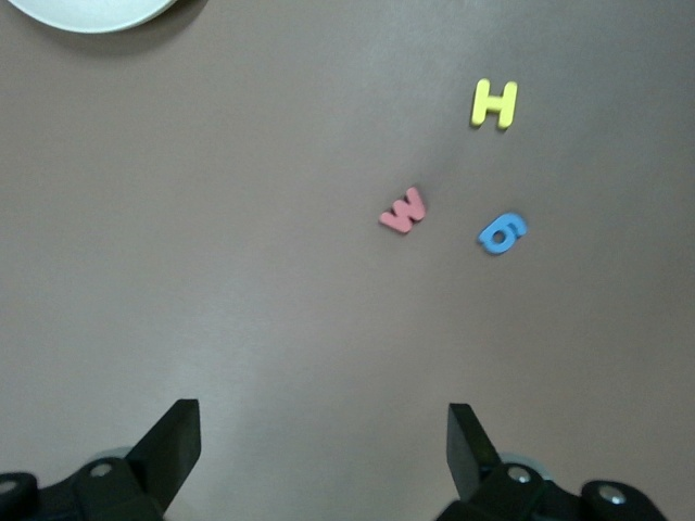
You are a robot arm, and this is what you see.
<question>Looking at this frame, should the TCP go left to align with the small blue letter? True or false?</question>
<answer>False</answer>
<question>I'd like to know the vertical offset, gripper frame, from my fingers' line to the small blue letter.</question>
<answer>7.9 cm up relative to the gripper axis.</answer>
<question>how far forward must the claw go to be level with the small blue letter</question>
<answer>16.8 cm.</answer>
